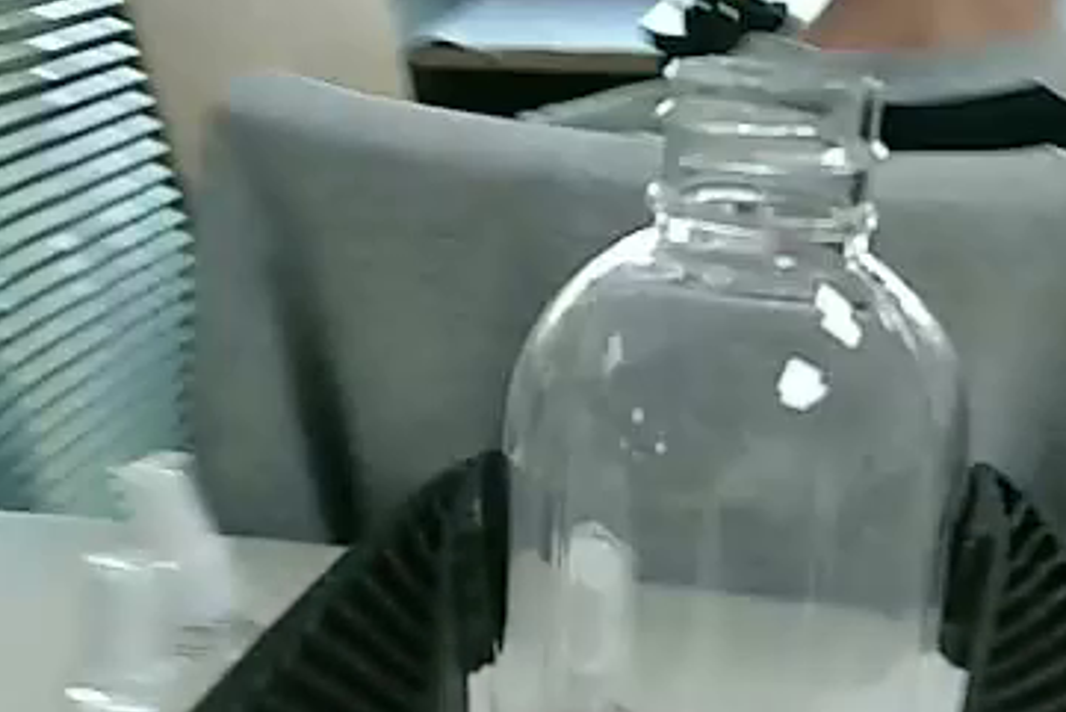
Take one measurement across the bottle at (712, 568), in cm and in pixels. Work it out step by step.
Actual span: about 4.2 cm
Endpoints: (513, 557), (937, 582)
Span in pixels = sqrt((937 - 513)^2 + (582 - 557)^2) = 425 px
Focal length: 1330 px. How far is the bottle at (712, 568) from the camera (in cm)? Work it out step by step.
Depth = focal length * actual span / span in pixels = 1330 * 4.2 / 425 = 13.1 cm
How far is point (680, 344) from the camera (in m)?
0.127
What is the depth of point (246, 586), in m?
0.581
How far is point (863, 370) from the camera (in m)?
0.126
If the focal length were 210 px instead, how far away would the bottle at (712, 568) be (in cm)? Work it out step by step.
Depth = focal length * actual span / span in pixels = 210 * 4.2 / 425 = 2.1 cm
